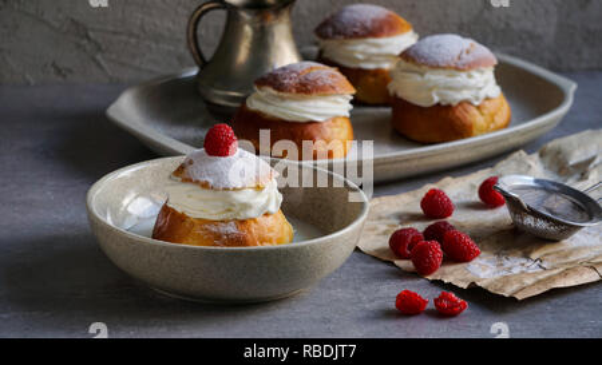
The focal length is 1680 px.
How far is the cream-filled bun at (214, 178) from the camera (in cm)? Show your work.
Edge pixels: (152, 230), (293, 230)
True size ≈ 6.7 cm
Apparent size = 293 - 152 = 141 px
Depth = focal length × true size / apparent size = 1680 × 6.7 / 141 = 79.8 cm
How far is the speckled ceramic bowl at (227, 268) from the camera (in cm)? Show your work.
Edge pixels: (86, 203), (357, 246)
True size ≈ 12.6 cm
Apparent size = √((357 - 86)² + (246 - 203)²) = 274 px
Depth = focal length × true size / apparent size = 1680 × 12.6 / 274 = 77.3 cm
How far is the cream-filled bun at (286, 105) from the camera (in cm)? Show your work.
Edge pixels: (232, 124), (352, 125)
True size ≈ 6.6 cm
Apparent size = √((352 - 232)² + (125 - 124)²) = 120 px
Depth = focal length × true size / apparent size = 1680 × 6.6 / 120 = 92.4 cm
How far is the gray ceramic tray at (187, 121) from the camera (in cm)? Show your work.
Edge pixels: (106, 115), (576, 92)
True size ≈ 27.8 cm
Apparent size = √((576 - 106)² + (115 - 92)²) = 471 px
Depth = focal length × true size / apparent size = 1680 × 27.8 / 471 = 99.2 cm
